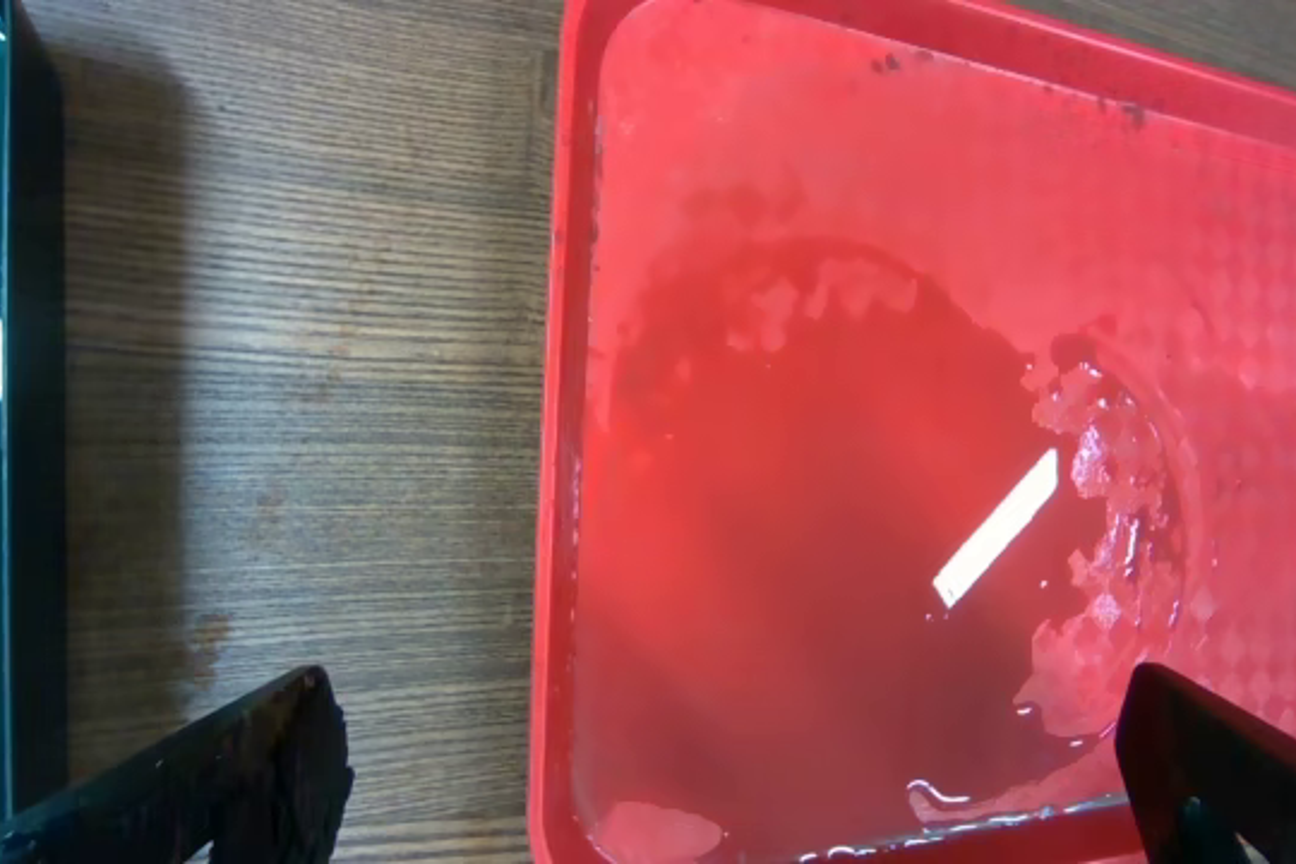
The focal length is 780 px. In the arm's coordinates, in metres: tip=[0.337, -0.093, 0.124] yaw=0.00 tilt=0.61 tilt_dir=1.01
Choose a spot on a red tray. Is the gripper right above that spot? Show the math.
Red tray: at (1002, 394)
Where the gripper would land: (564, 573)
Error right in the image: about 0.152 m
Error up in the image: about 0.058 m
Image right, in the arm's axes = (cos(yaw), sin(yaw)) = (cos(0.00), sin(0.00)) = (1.000, 0.000)
Image up, in the arm's axes = (-sin(yaw), cos(yaw)) = (0.000, 1.000)
Move = error right * image right + error up * image up = 0.152 * (1.000, 0.000) + 0.058 * (0.000, 1.000) = (0.152, 0.058) m
Goal = tip + move = (0.337, -0.093) + (0.152, 0.058) = (0.489, -0.035) m
Distance to move = sqrt(0.152^2 + 0.058^2) = 0.163 m
Lined up (within 0.02 m)? 0.163 >= 0.02, so no
